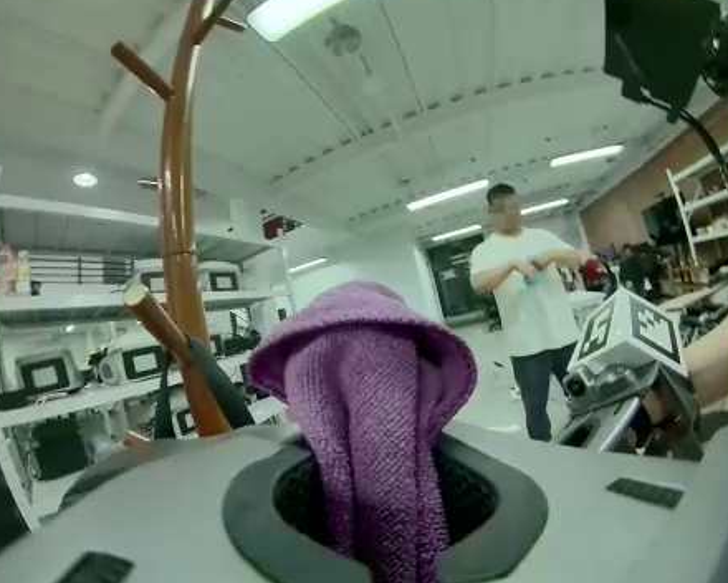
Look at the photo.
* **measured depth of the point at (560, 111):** 2.1m
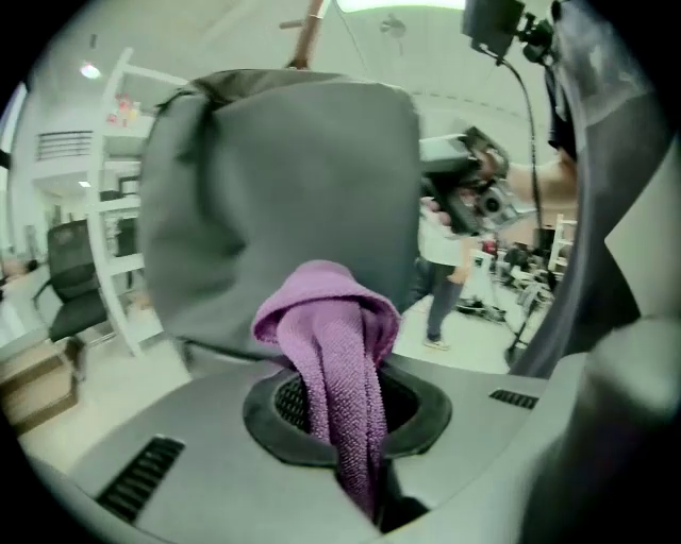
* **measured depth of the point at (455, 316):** 1.8m
